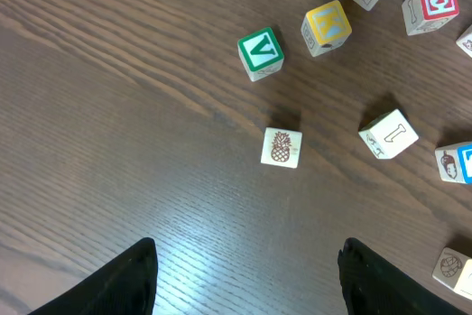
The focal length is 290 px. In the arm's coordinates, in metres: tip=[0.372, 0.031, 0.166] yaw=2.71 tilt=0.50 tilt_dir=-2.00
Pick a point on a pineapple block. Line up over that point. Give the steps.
Pineapple block: at (282, 140)
Spot straight below the gripper: (245, 198)
Offset right in the image ≈ 0.031 m
Offset up in the image ≈ 0.050 m
Image right, in the arm's axes = (cos(yaw), sin(yaw)) = (cos(2.71), sin(2.71)) = (-0.908, 0.418)
Image up, in the arm's axes = (-sin(yaw), cos(yaw)) = (-0.418, -0.908)
Move = offset right × image right + offset up × image up = 0.031 × (-0.908, 0.418) + 0.050 × (-0.418, -0.908) = (-0.049, -0.032) m
Goal = tip + move = (0.372, 0.031) + (-0.049, -0.032) = (0.323, -0.001) m
Length of the move = √((-0.049)² + (-0.032)²) = 0.059 m
Lined up before moving (within 0.02 m)? 0.059 ≥ 0.02, so no
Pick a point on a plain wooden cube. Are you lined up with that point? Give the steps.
Plain wooden cube: at (389, 134)
Spot straight below the gripper: (245, 198)
Offset right in the image ≈ 0.116 m
Offset up in the image ≈ 0.056 m
Image right, in the arm's axes = (cos(yaw), sin(yaw)) = (cos(2.71), sin(2.71)) = (-0.908, 0.418)
Image up, in the arm's axes = (-sin(yaw), cos(yaw)) = (-0.418, -0.908)
Move = offset right × image right + offset up × image up = 0.116 × (-0.908, 0.418) + 0.056 × (-0.418, -0.908) = (-0.129, -0.002) m
Goal = tip + move = (0.372, 0.031) + (-0.129, -0.002) = (0.243, 0.029) m
Length of the move = √((-0.129)² + (-0.002)²) = 0.129 m
Lined up (within 0.02 m)? 0.129 ≥ 0.02, so no
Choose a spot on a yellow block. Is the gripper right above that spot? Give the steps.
Yellow block: at (327, 17)
Spot straight below the gripper: (245, 198)
Offset right in the image ≈ 0.067 m
Offset up in the image ≈ 0.152 m
Image right, in the arm's axes = (cos(yaw), sin(yaw)) = (cos(2.71), sin(2.71)) = (-0.908, 0.418)
Image up, in the arm's axes = (-sin(yaw), cos(yaw)) = (-0.418, -0.908)
Move = offset right × image right + offset up × image up = 0.067 × (-0.908, 0.418) + 0.152 × (-0.418, -0.908) = (-0.124, -0.110) m
Goal = tip + move = (0.372, 0.031) + (-0.124, -0.110) = (0.248, -0.079) m
Length of the move = √((-0.124)² + (-0.110)²) = 0.166 m
Lined up (within 0.02 m)? 0.166 ≥ 0.02, so no
